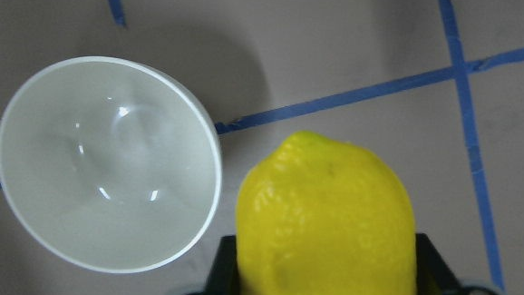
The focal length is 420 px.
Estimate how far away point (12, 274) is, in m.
0.383
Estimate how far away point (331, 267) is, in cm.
13.6
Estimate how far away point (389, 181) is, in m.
0.155
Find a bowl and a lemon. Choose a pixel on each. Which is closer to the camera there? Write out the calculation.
Bowl: pixel (111, 158), depth ≈ 35.0 cm
Lemon: pixel (325, 221), depth ≈ 14.0 cm
Compare the depths: 14.0 < 35.0
Closer: lemon
